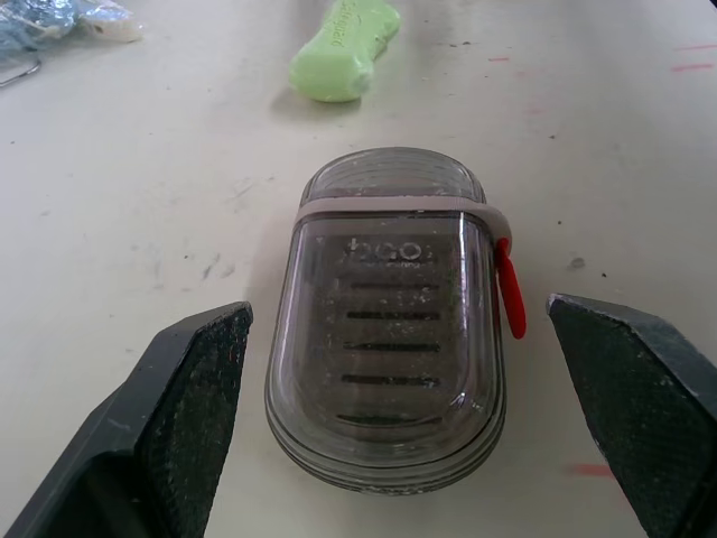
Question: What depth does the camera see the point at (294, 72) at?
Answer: 23.4 centimeters

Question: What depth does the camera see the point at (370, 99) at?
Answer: 25.0 centimeters

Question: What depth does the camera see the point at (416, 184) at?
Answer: 14.4 centimeters

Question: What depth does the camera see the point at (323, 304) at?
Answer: 12.3 centimeters

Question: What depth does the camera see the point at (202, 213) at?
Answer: 20.5 centimeters

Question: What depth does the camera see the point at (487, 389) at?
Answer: 10.6 centimeters

